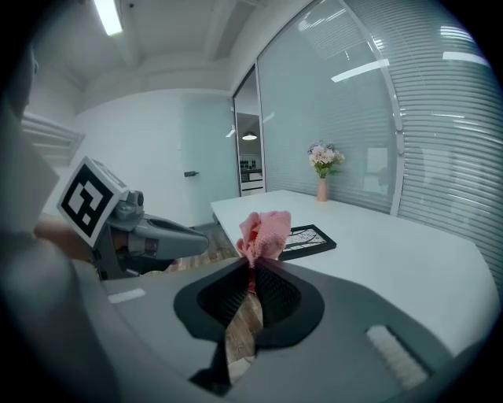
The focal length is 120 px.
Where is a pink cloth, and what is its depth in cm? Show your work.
Position in the image: (266, 231)
Edges: (242, 232), (277, 257)
Size in pixels = √((277 − 242)² + (257 − 232)²) = 43 px
Real size ≈ 4.5 cm
Distance from the camera = focal length × real size ÷ size in pixels = 120 × 4.5 ÷ 43 = 12.6 cm
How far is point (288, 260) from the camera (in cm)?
24.0
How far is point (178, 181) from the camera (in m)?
1.689
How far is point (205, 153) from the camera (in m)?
1.791
